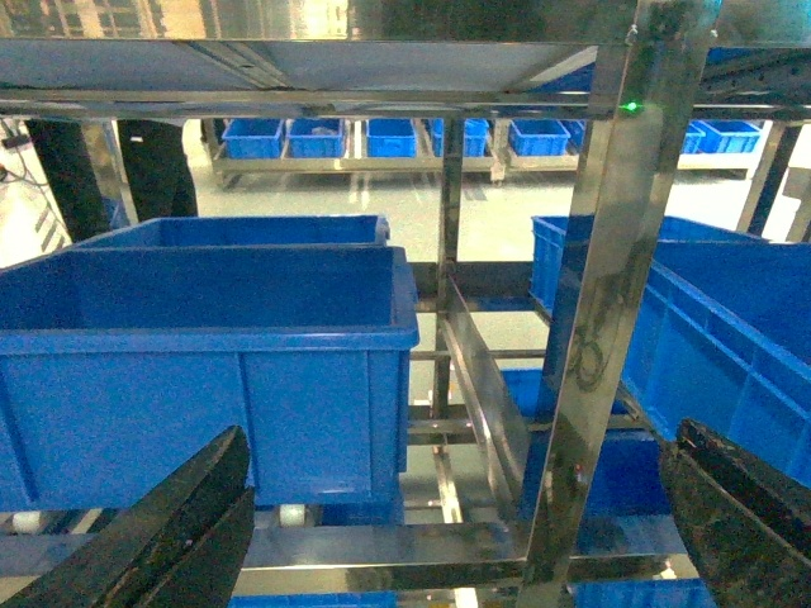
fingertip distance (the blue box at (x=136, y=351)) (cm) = 35.8
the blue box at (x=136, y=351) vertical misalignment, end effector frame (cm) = down 14.6
